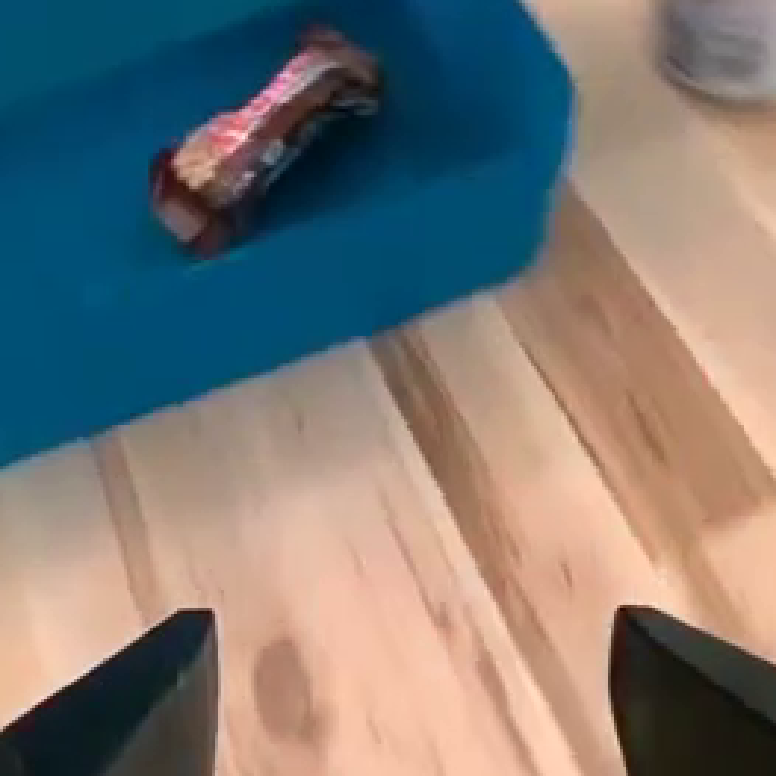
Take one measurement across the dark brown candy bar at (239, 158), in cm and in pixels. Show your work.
True size: about 9.3 cm
Edges: (167, 225), (358, 49)
Apparent size = sqrt((358 - 167)^2 + (225 - 49)^2) = 260 px
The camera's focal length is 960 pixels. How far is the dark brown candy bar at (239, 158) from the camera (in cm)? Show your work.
Distance from the camera = focal length * true size / apparent size = 960 * 9.3 / 260 = 34.3 cm
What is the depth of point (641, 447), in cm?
28.5
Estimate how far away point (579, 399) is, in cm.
29.5
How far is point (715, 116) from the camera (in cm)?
32.9
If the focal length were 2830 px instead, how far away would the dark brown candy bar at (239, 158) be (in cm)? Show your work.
Distance from the camera = focal length * true size / apparent size = 2830 * 9.3 / 260 = 101.2 cm
